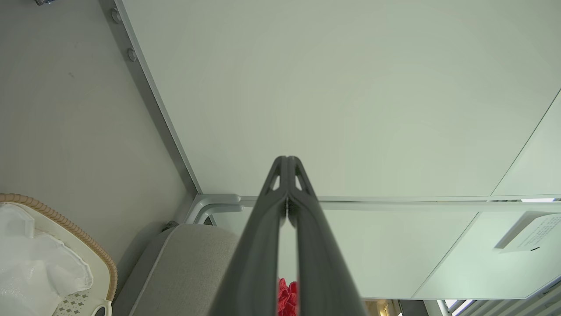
Which has the larger distance to the camera, pixel 376,285 or pixel 234,137?
pixel 376,285
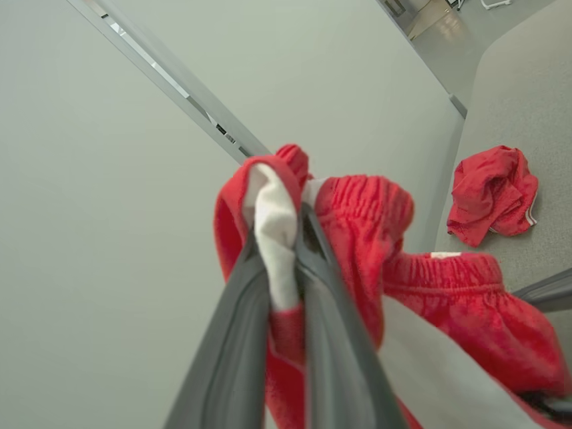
Which has the larger distance to the camera, pixel 511,261 or pixel 460,310?
pixel 511,261
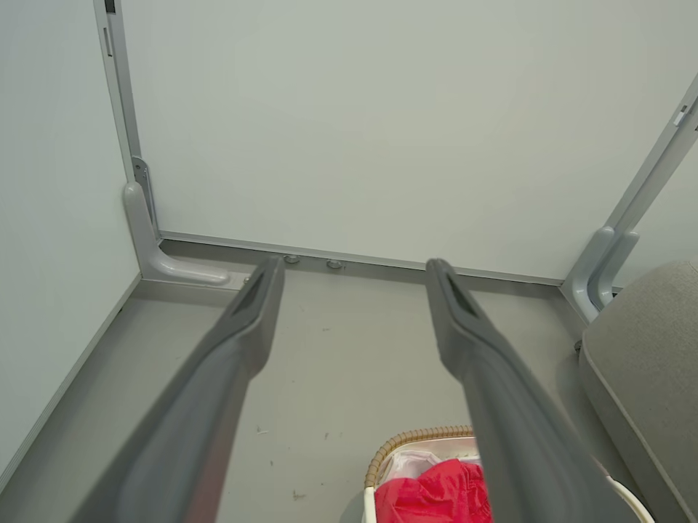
Which has the larger distance to the camera, pixel 508,142 or pixel 323,455?
pixel 508,142
